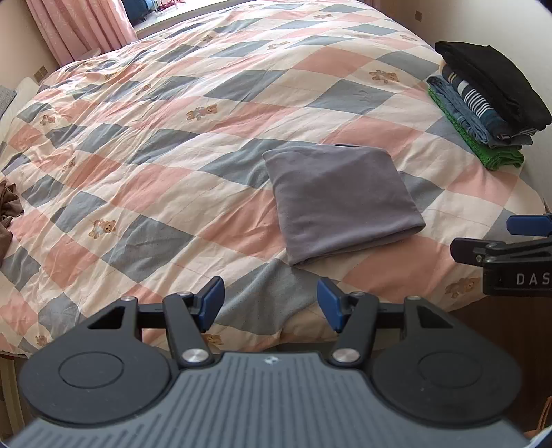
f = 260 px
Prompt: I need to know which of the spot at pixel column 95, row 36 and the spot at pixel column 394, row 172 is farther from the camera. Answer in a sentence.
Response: The spot at pixel column 95, row 36 sits farther back.

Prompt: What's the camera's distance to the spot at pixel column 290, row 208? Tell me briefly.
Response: 38.4 centimeters.

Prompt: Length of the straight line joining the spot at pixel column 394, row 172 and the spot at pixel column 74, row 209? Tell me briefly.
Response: Looks like 72.0 centimeters.

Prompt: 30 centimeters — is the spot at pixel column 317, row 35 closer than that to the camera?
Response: No.

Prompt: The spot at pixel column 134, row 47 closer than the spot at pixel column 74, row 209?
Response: No.

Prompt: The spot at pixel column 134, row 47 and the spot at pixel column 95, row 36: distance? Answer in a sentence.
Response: I'd say 83.4 centimeters.

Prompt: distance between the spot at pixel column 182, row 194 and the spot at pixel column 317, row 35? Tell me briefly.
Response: About 68.5 centimeters.

